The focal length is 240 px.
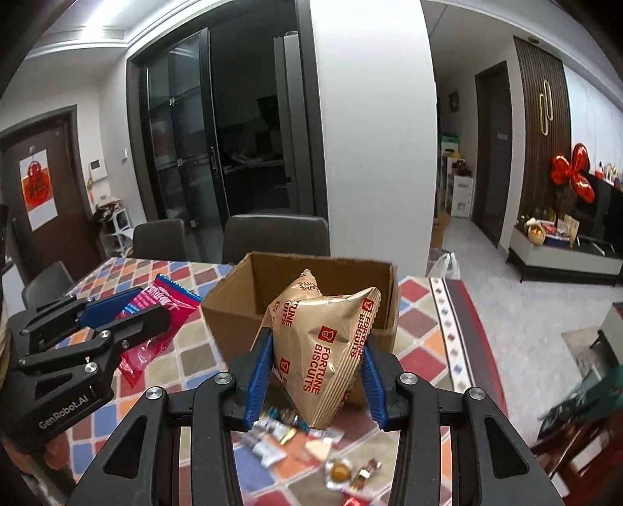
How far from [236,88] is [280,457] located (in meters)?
3.69

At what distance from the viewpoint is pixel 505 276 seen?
1.65 meters

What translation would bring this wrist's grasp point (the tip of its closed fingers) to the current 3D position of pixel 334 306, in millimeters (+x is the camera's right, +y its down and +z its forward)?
(7, -20, -26)

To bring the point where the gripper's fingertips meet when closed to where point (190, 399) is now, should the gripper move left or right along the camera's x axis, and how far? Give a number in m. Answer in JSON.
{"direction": "left", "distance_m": 0.043}

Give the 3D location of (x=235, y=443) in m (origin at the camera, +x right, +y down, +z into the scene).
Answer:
(-0.106, 0.233, 0.245)

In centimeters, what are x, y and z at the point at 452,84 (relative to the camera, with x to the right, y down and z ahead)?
(221.2, -297.1, 252.8)

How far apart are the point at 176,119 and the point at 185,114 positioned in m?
0.10

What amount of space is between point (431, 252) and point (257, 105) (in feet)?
10.14

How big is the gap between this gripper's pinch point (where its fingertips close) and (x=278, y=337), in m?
0.03

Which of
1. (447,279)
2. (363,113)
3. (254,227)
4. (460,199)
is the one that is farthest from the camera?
(460,199)

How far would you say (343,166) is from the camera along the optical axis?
1163 millimetres

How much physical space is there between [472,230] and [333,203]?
224.7 cm

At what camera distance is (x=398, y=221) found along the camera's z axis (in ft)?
4.08

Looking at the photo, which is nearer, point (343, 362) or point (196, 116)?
point (343, 362)

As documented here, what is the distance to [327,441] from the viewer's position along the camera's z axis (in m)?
0.24

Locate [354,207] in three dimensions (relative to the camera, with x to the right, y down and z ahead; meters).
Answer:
(0.212, -0.330, 1.265)

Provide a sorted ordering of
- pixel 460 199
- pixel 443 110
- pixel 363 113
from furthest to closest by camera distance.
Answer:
pixel 443 110, pixel 460 199, pixel 363 113

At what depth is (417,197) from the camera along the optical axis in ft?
3.77

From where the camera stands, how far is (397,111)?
3.095ft

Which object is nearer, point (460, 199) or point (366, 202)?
point (366, 202)

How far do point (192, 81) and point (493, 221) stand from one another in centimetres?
322.9

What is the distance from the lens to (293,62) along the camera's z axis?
1017mm

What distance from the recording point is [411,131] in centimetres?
98.0

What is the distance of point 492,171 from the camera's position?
7.059 feet

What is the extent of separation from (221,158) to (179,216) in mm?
648

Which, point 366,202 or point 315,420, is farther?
point 366,202

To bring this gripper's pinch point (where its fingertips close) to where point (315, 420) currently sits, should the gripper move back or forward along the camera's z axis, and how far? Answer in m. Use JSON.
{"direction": "back", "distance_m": 0.044}
